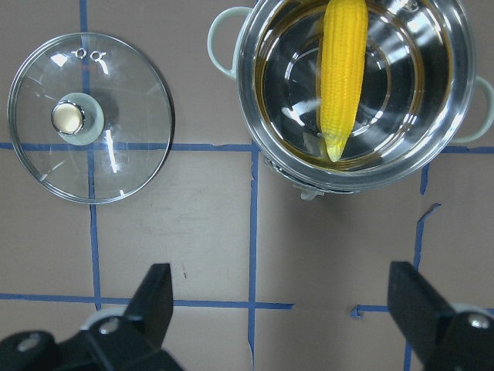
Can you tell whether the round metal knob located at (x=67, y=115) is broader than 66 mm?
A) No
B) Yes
A
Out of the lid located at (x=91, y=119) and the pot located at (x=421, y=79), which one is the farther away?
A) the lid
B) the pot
A
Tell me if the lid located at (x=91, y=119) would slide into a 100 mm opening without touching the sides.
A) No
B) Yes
A
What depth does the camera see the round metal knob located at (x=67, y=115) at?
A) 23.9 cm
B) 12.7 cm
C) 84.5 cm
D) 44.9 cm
D
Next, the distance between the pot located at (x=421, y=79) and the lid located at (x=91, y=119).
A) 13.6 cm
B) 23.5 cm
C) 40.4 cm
C
